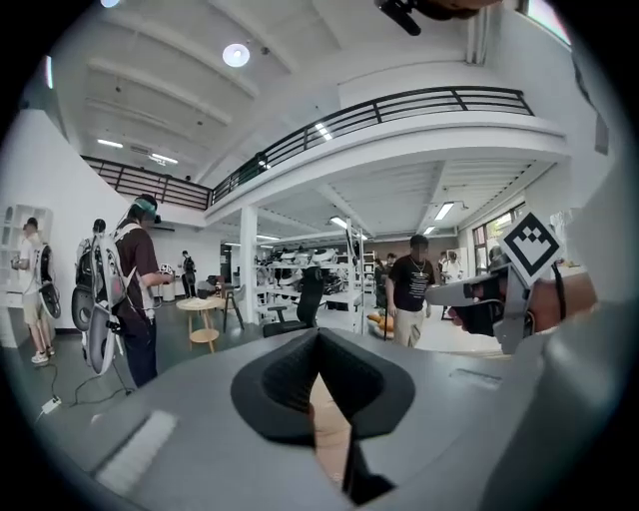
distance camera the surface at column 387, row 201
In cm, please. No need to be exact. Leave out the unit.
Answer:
333
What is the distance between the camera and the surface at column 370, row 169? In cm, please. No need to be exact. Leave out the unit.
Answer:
174
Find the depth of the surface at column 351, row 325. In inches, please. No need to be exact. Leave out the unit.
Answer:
68
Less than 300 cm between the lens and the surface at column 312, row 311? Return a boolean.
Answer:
true
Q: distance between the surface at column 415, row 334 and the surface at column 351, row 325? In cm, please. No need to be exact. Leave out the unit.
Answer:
81
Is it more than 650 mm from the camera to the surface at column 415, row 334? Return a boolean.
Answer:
true
